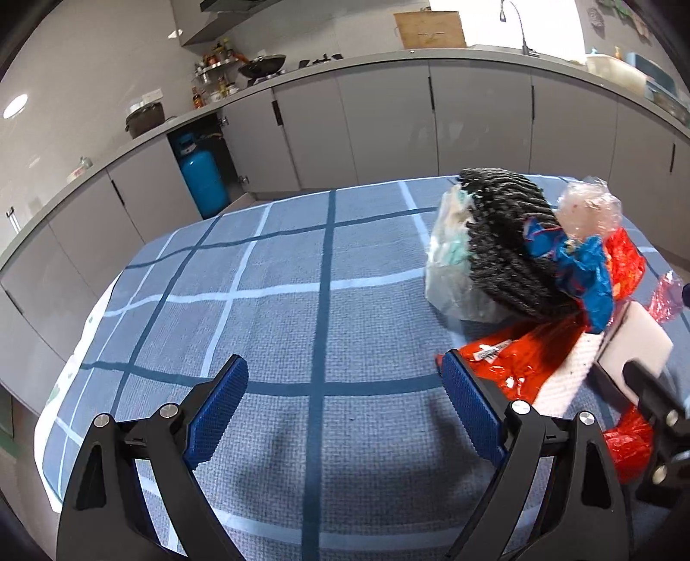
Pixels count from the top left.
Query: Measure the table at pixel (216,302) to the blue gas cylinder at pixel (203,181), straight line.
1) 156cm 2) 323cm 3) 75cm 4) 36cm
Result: 1
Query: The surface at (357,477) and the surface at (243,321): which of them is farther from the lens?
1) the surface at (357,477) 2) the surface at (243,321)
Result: 2
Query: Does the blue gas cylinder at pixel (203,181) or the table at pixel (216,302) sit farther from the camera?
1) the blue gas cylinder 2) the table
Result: 1
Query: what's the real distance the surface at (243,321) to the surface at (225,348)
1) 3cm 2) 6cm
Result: 1
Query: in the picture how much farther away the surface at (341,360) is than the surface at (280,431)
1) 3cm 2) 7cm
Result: 1
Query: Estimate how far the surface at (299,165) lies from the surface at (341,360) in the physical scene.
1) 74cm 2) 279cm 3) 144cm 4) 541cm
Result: 3
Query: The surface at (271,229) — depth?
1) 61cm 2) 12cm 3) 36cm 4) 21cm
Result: 3
